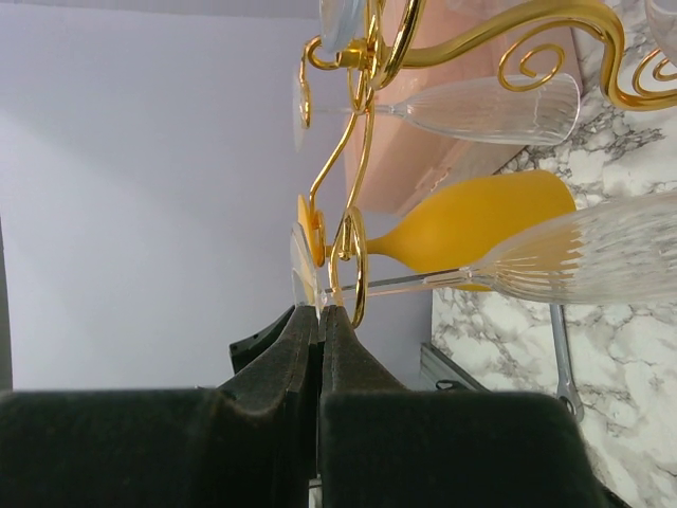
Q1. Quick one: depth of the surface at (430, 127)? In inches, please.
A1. 12.4

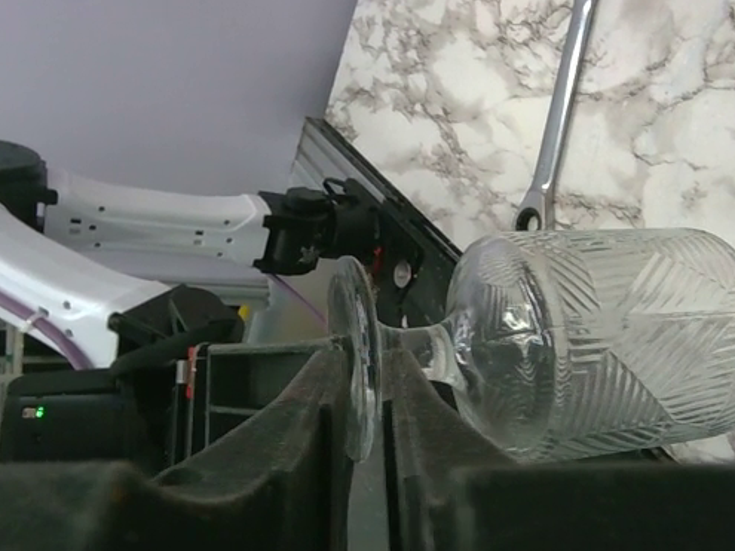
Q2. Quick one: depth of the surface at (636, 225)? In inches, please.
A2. 15.1

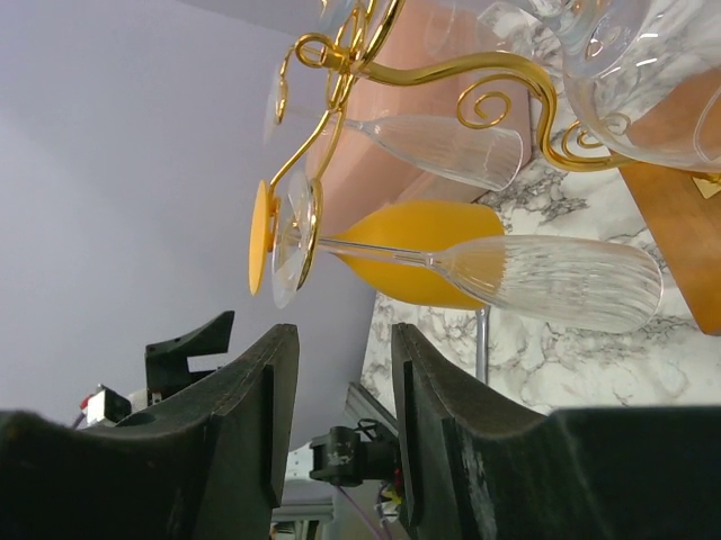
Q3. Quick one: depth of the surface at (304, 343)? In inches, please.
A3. 39.6

